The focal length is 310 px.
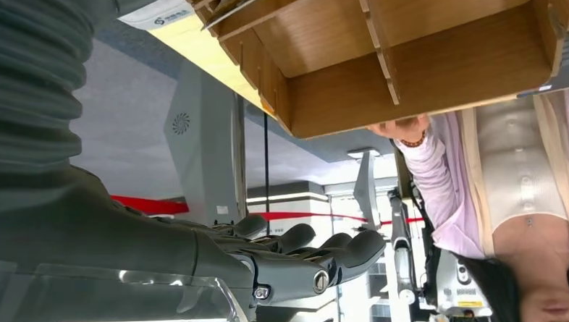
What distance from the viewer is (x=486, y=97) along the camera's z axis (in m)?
0.209

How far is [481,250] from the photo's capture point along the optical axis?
761mm

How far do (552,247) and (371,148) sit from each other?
117.71 inches

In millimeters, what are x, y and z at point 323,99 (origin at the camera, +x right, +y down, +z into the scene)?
(34, -53, 269)

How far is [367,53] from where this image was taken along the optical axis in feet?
0.843

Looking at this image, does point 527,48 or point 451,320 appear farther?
point 451,320

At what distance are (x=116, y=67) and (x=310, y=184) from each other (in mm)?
4121

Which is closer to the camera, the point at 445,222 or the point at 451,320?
the point at 445,222

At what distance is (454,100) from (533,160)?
2.170ft

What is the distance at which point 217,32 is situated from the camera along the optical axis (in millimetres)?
208

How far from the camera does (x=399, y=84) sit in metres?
0.239

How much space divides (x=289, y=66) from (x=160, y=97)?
207.3 centimetres

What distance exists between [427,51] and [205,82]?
113.0 cm

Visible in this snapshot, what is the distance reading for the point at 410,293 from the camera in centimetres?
165.3

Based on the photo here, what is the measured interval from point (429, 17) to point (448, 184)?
666 millimetres

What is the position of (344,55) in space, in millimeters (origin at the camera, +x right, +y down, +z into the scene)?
(50, -88, 261)

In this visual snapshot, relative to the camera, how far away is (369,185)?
3.477 meters

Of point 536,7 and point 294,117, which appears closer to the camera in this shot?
point 536,7

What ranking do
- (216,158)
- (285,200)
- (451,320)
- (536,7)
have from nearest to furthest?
(536,7), (216,158), (451,320), (285,200)

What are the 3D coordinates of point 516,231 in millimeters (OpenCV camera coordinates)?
(545, 165, 714)

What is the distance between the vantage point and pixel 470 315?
1515 millimetres

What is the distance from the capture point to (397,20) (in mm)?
229

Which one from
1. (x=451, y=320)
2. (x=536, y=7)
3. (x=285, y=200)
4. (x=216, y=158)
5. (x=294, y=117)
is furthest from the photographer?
(x=285, y=200)
